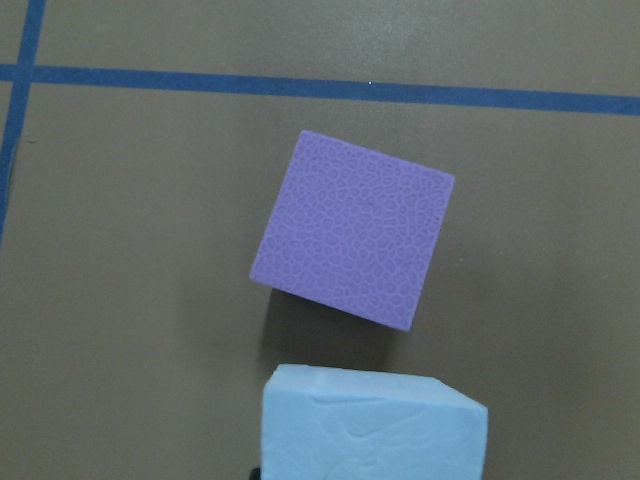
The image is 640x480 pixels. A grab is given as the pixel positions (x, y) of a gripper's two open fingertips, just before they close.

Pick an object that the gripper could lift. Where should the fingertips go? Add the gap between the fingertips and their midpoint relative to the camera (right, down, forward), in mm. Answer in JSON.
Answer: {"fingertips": [[260, 208], [445, 268]], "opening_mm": 83, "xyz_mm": [13, 0, 197]}

